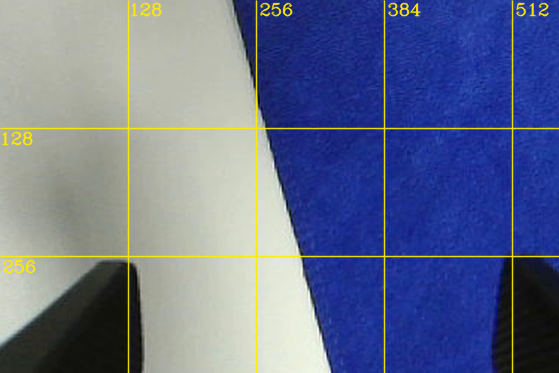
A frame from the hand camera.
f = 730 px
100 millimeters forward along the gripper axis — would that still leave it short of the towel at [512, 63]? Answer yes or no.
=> Yes.
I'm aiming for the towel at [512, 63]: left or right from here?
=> Right.
